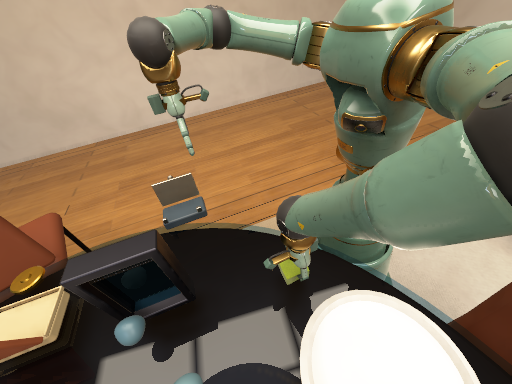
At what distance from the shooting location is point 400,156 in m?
0.147

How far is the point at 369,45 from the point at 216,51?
309.4 cm

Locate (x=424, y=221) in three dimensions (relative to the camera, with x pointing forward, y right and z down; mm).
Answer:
(131, 102, 18)

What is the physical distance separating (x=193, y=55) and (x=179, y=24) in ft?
9.643

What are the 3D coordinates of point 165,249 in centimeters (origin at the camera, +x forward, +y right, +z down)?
(36.1, -15.2, 9.6)

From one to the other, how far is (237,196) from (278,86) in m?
2.436

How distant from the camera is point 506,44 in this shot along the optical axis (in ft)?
0.574

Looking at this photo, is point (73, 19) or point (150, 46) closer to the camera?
point (150, 46)

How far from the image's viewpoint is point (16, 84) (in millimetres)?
2412

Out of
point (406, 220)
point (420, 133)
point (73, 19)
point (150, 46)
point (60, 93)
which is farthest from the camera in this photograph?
point (60, 93)

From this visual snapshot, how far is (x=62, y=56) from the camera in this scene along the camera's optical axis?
7.888ft

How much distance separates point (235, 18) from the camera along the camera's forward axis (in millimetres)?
492

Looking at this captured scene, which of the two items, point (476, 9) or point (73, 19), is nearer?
point (73, 19)

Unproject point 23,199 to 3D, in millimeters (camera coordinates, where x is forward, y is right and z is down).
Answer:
(2201, -2375, 77)

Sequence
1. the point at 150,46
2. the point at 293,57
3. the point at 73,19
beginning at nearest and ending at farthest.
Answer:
the point at 150,46
the point at 293,57
the point at 73,19

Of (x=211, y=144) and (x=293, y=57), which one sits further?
(x=211, y=144)

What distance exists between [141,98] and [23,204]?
1.755 meters

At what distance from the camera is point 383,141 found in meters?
0.456

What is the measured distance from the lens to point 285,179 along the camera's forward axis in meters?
1.883

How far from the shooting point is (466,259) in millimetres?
1160

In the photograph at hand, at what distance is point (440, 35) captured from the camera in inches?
11.36

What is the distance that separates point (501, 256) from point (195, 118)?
333.3 centimetres

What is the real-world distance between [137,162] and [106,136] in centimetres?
105.0
